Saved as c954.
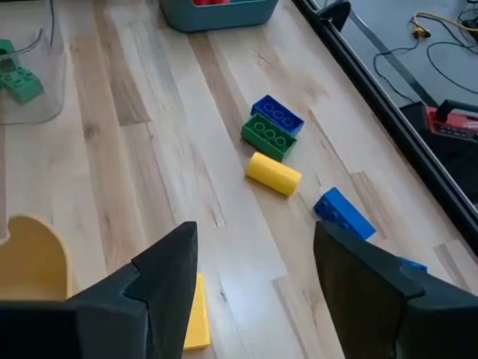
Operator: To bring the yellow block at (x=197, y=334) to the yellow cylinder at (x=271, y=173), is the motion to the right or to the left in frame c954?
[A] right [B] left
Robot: [A] right
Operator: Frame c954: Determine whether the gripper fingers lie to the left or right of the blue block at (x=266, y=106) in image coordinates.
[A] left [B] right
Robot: [A] left
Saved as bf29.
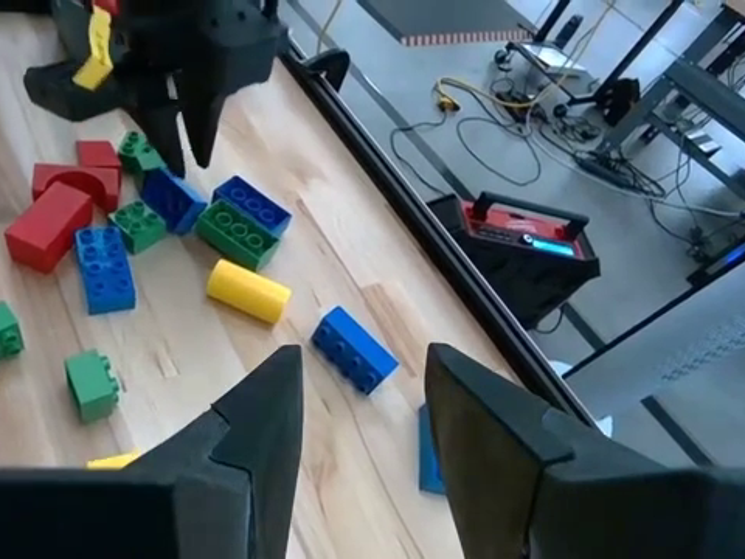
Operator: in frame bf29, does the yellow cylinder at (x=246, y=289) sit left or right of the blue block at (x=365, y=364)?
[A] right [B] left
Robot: [B] left
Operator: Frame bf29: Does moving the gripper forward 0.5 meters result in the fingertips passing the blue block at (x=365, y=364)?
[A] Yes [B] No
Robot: [A] Yes
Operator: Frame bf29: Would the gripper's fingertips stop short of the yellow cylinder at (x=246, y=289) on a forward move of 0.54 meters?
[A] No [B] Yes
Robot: [A] No
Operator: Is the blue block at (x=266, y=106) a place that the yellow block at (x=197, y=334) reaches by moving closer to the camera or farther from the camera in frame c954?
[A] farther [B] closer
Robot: [A] farther
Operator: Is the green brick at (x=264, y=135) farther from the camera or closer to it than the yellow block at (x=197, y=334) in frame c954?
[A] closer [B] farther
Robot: [B] farther
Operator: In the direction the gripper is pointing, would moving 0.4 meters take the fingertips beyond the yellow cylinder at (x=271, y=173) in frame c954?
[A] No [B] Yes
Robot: [B] Yes
